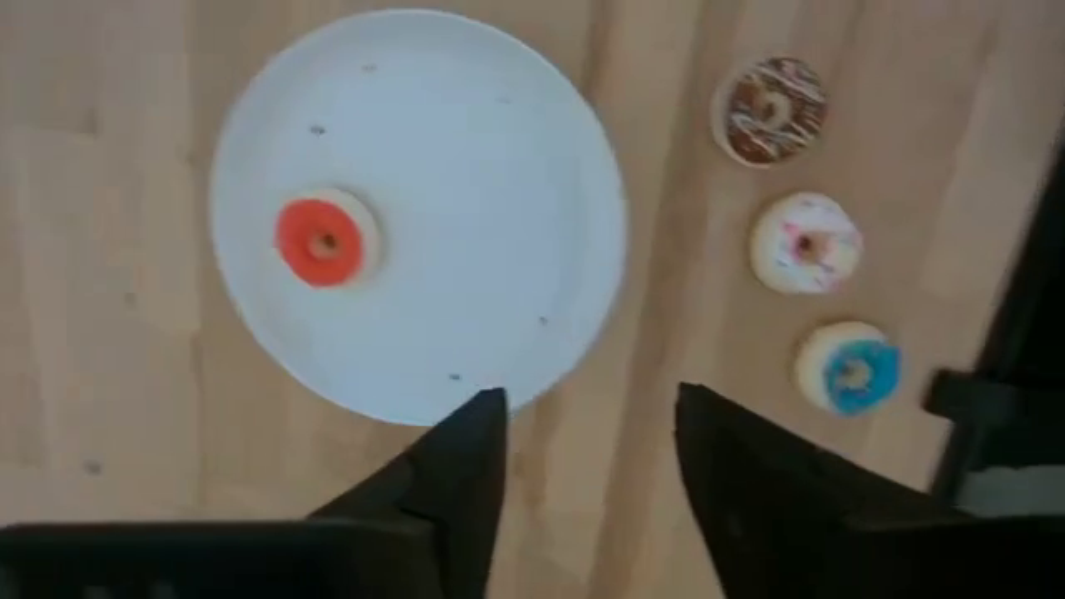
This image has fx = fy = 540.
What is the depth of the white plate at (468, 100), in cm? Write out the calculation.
Physical size ≈ 19.4 cm
Opposite edges: (213, 249), (620, 182)
Size in the image = √((620 − 213)² + (249 − 182)²) = 412 px
Distance = focal length × physical size / size in the image = 540 × 19.4 / 412 = 25.4 cm
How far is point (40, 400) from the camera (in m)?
0.301
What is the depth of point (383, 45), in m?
0.241
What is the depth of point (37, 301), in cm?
28.4
